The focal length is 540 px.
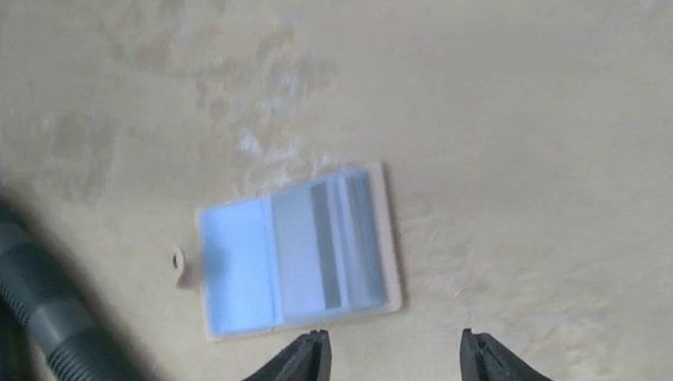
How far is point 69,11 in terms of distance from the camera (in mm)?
551

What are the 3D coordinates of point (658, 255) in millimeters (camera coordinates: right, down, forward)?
(187, 37, 293)

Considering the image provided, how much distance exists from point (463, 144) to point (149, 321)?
28.3 cm

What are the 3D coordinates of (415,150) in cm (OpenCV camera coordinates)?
(5.5, -2.7, 37.2)

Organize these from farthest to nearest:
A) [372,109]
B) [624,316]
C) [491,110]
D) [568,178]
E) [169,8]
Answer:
[169,8], [372,109], [491,110], [568,178], [624,316]

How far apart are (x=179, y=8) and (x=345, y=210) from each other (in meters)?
0.251

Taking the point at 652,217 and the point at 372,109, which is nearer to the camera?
the point at 652,217

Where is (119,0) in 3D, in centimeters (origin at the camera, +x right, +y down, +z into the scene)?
(-19.3, -17.0, 52.4)

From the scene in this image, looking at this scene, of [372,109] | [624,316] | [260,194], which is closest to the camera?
[624,316]

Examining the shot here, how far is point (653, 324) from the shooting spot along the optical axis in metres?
0.288

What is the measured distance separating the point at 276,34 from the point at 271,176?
11.4 cm

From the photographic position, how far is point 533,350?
12.36 inches

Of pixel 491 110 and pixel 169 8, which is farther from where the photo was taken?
pixel 169 8

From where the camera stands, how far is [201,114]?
18.06 inches

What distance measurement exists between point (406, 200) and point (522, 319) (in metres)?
0.110

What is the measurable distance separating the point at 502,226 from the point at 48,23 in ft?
1.560

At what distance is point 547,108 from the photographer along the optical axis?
1.108 ft

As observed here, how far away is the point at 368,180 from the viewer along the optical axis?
376mm

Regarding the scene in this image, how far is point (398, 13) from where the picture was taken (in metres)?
0.397

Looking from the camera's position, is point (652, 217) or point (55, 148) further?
point (55, 148)

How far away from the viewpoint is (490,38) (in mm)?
363

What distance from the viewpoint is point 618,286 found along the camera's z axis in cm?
30.0

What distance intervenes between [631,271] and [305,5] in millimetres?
305
